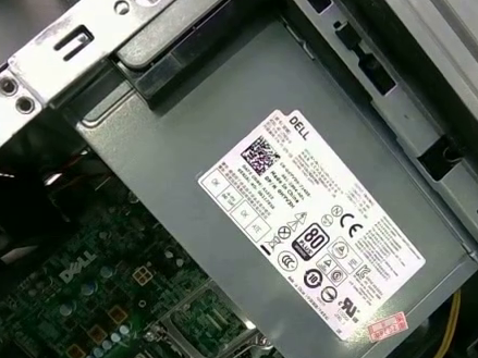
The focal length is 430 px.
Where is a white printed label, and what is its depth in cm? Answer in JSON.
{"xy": [284, 186], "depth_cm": 15.0}
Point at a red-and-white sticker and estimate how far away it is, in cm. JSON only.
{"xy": [385, 328], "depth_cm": 15.8}
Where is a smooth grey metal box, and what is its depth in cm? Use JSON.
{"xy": [158, 150], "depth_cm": 14.4}
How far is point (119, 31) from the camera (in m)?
0.127
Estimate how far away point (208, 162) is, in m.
0.146
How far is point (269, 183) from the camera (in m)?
0.149
